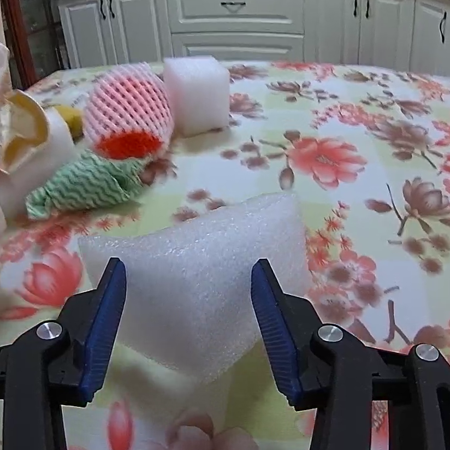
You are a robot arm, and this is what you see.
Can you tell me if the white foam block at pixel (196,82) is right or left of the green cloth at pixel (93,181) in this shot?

Right

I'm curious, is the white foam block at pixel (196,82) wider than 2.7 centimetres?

Yes

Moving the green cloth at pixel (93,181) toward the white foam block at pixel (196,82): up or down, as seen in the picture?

Up

